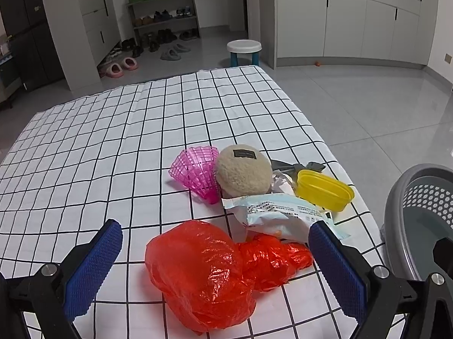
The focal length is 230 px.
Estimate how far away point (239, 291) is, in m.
0.124
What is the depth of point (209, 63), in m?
1.847
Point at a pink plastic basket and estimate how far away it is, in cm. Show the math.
Position in the image: (194, 168)
Endpoints: (192, 147), (195, 194)
Size in the image = sqrt((195 - 192)**2 + (194 - 147)**2) = 47 px
True size ~ 5.8 cm
Distance from the camera = focal length * true size / size in the image = 230 * 5.8 / 47 = 28.4 cm
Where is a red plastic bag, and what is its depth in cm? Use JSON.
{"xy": [211, 276], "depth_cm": 12.3}
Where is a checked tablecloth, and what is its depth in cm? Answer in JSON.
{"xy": [82, 146], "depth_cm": 39.4}
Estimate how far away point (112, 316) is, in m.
0.177
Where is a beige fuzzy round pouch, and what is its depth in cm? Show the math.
Position in the image: (244, 170)
Endpoints: (214, 173), (271, 167)
Size in the image = sqrt((271 - 214)**2 + (173 - 167)**2) = 57 px
True size ~ 6.3 cm
Distance from the camera = focal length * true size / size in the image = 230 * 6.3 / 57 = 25.4 cm
